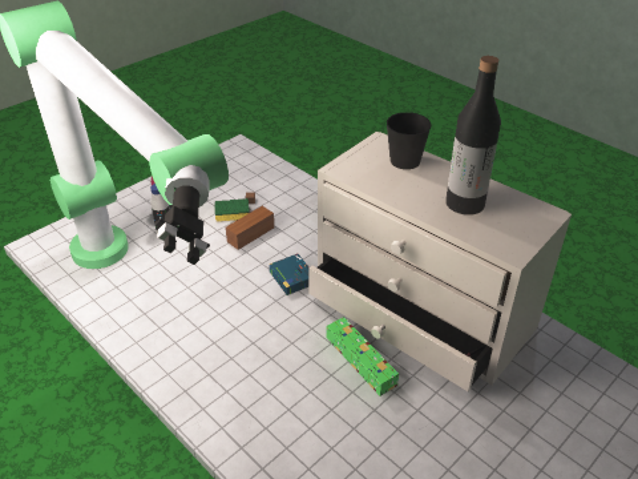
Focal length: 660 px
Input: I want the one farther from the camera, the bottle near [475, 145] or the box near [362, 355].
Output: the box
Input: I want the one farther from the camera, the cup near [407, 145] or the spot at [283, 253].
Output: the spot at [283, 253]
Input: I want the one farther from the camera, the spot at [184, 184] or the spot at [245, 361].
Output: the spot at [245, 361]
